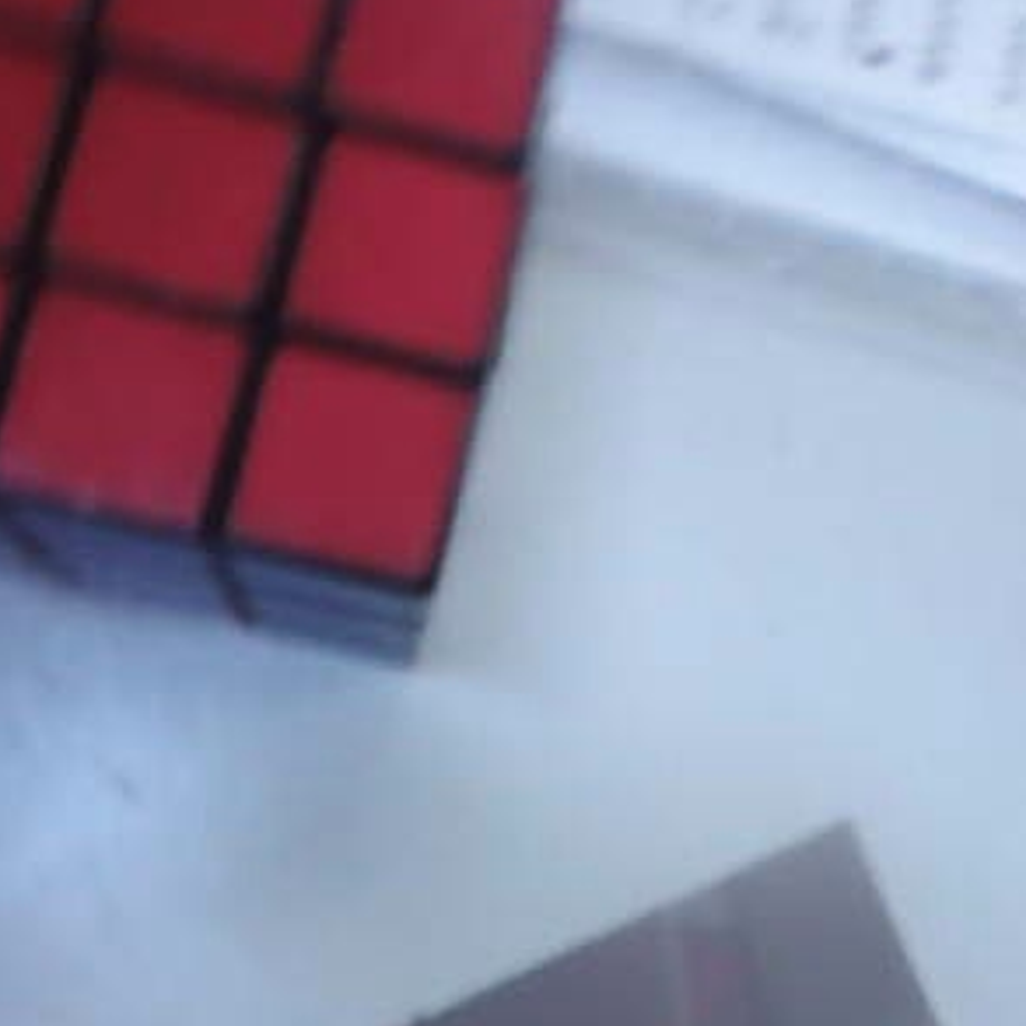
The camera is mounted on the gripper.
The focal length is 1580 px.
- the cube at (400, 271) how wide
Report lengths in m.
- About 0.017 meters.
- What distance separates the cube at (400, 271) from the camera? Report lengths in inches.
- About 5.3 inches.
